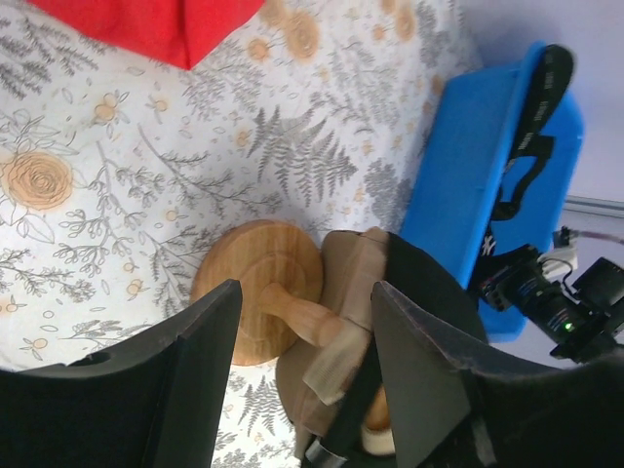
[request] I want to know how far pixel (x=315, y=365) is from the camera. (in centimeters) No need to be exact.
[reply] 19 cm
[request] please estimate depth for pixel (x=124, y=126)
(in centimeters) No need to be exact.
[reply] 28 cm
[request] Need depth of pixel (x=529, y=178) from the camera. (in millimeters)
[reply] 543 mm
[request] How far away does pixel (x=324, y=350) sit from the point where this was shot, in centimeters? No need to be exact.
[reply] 20 cm
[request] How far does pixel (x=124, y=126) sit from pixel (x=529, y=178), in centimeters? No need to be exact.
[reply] 52 cm
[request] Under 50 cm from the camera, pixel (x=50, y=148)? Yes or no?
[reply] yes
